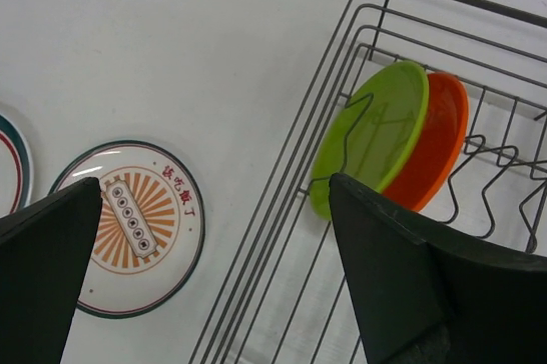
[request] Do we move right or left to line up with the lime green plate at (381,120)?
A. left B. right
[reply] B.
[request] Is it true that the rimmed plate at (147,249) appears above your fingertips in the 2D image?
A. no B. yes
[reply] A.
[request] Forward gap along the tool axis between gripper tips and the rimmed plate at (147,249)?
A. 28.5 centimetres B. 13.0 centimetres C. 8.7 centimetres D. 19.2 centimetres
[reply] C.
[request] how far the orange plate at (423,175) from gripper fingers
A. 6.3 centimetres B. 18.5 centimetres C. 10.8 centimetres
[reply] B.
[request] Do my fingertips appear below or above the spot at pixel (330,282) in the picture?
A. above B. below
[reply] A.
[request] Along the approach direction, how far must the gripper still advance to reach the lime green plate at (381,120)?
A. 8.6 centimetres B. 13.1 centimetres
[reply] B.
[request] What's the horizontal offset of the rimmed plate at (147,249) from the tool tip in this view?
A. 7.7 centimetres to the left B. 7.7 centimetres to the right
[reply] A.
